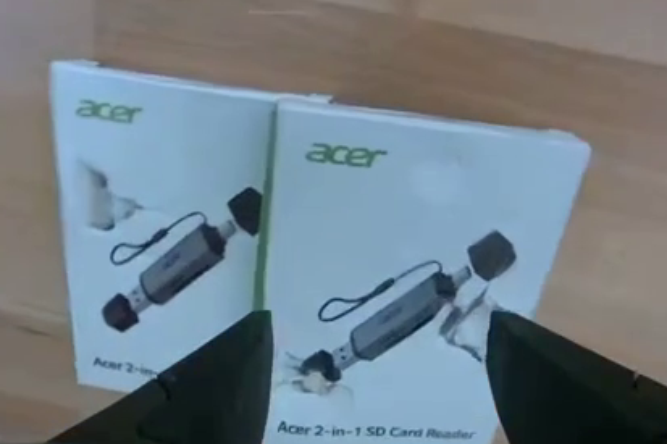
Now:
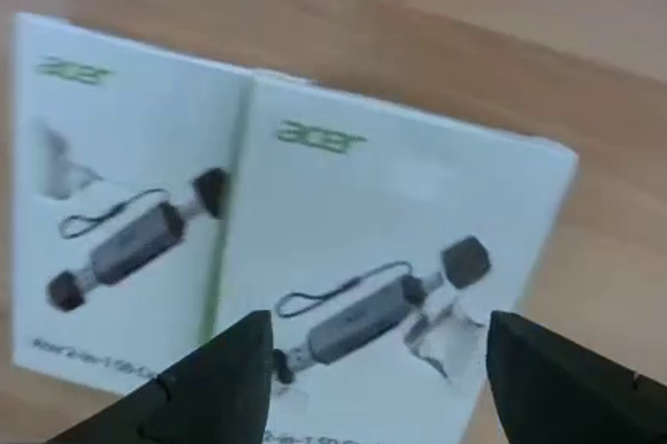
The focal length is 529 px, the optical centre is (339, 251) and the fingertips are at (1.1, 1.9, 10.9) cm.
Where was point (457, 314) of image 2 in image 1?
[488, 302]
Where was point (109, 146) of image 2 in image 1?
[147, 177]
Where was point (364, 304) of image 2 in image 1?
[399, 302]
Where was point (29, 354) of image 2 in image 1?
[92, 372]
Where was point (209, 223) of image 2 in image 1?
[247, 240]
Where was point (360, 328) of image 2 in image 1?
[398, 324]
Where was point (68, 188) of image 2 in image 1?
[113, 218]
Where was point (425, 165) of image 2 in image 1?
[445, 170]
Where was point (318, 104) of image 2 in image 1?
[342, 124]
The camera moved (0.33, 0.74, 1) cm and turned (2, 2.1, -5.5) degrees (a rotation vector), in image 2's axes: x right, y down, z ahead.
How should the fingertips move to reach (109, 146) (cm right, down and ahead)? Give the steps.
In image 1: (147, 177)
Lens distortion: small
Without the rotation = (147, 177) rotated by (-2, -2.1, 5.5) degrees = (133, 176)
Disparity in y = 176 - 146 = 30 px
Pixels from centre = 176 - 251 = -75 px
Depth = (focal length * move down - pixels from centre * move ahead) / disparity = (529 * 0.74 - (-75) * 1) / 30 = (391.46 - (-75)) / 30 = 466.46 / 30 = 15.5 cm
Right of the camera = (x - centre x) * depth / focal length = (109 - 339) * 15.5 / 529 = -6.7 cm
Down from the camera = (y - centre y) * depth / focal length = (146 - 251) * 15.5 / 529 = -3.1 cm
From the fingertips = (right, down, depth) - fingertips = (-6.7, -3.1, 15.5) - (1.1, 1.9, 10.9) = (-7.8, -5.0, 4.6) cm
Is that point where the fingertips would close? no
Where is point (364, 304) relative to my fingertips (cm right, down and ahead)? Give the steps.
In image 1: (399, 302)
Lens distortion: small
Without the rotation = (399, 302) rotated by (-2, -2.1, 5.5) degrees = (374, 325)
Disparity in y = 325 - 304 = 21 px
Pixels from centre = 325 - 251 = 74 px
Depth = (focal length * move down - pixels from centre * move ahead) / disparity = (529 * 0.74 - 74 * 1) / 21 = (391.46 - 74) / 21 = 317.46 / 21 = 15.1 cm
Right of the camera = (x - centre x) * depth / focal length = (364 - 339) * 15.1 / 529 = 0.7 cm
Down from the camera = (y - centre y) * depth / focal length = (304 - 251) * 15.1 / 529 = 1.5 cm
From the fingertips = (right, down, depth) - fingertips = (0.7, 1.5, 15.1) - (1.1, 1.9, 10.9) = (-0.4, -0.4, 4.2) cm
Is that point where the fingertips would close? no
